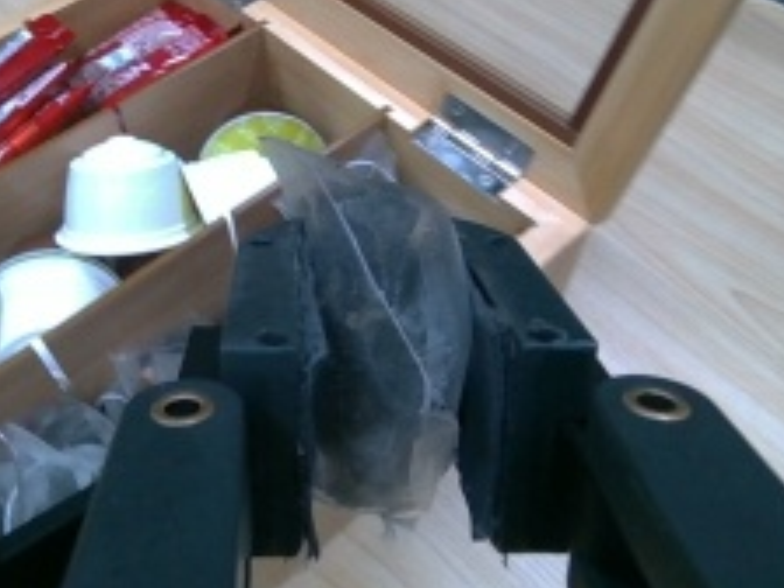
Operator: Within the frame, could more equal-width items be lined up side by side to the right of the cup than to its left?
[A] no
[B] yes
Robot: B
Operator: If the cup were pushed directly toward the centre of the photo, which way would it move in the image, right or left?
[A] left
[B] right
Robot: B
